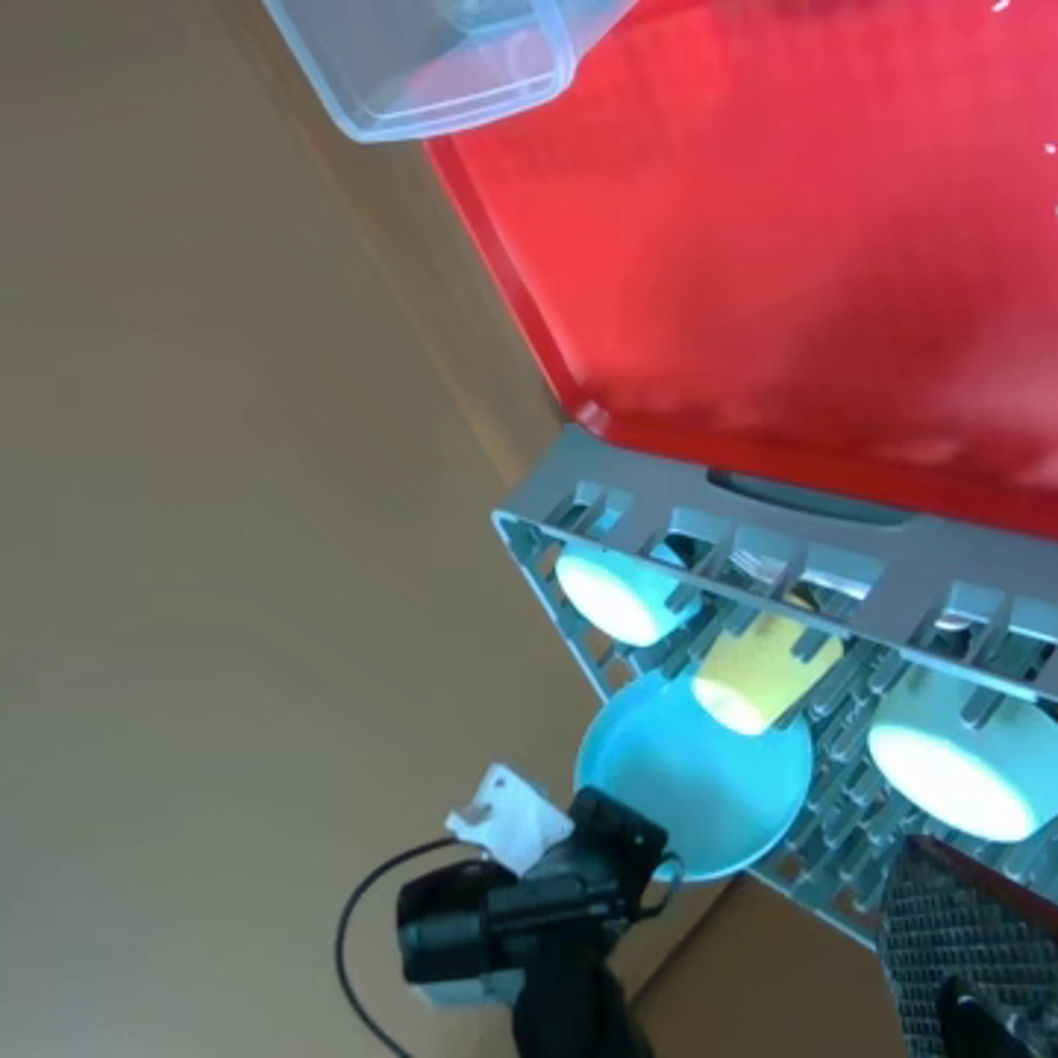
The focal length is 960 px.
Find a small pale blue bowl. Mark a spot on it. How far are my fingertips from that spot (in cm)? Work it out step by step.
Where the fingertips would meet: at (421, 875), depth ≈ 9.5 cm
Small pale blue bowl: at (709, 780), depth ≈ 73.4 cm
Forward = object depth − fingertip depth = 73.4 − 9.5 = 63.9 cm
Right of the fingertips ≈ 22.1 cm
Down from the fingertips ≈ 16.2 cm
Straight-line distance = √(forward² + right² + down²) = √(63.9² + 22.1² + 16.2²) = 69.5 cm
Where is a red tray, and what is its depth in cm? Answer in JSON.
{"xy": [821, 221], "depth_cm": 45.3}
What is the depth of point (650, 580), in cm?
68.8
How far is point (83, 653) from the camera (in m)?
0.749
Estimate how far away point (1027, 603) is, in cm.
45.7
